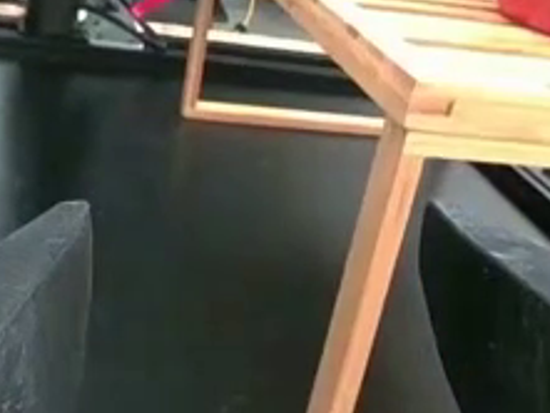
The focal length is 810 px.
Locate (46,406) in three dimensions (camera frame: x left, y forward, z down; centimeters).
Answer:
(2.4, 8.5, 2.1)

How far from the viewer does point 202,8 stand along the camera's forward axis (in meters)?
0.616

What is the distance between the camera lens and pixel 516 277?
0.085 metres

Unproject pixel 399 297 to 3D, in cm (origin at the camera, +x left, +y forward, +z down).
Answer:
(-6.6, 45.9, 4.8)

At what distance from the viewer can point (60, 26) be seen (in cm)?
71.2

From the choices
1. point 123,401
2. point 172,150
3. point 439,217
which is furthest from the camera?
point 172,150

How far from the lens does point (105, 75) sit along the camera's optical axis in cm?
68.5

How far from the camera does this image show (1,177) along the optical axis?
1.555ft

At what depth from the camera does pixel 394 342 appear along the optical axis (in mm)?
418

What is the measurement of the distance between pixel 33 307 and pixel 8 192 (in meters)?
0.403

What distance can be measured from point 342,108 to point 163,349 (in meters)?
0.431

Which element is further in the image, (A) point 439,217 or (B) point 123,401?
(B) point 123,401

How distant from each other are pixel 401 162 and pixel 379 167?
0.039 feet

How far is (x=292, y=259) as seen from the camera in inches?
18.45

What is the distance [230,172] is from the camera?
0.557 metres

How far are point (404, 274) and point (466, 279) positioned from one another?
15.56 inches

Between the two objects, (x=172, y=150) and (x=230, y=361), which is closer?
(x=230, y=361)

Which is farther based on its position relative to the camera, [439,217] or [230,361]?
[230,361]

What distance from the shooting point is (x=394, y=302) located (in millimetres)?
452

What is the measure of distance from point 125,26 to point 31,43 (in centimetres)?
9.2

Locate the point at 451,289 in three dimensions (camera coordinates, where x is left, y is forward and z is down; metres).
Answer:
(-0.020, 0.099, 0.009)

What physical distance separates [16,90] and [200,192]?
194mm

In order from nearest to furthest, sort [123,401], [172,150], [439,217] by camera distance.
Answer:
1. [439,217]
2. [123,401]
3. [172,150]
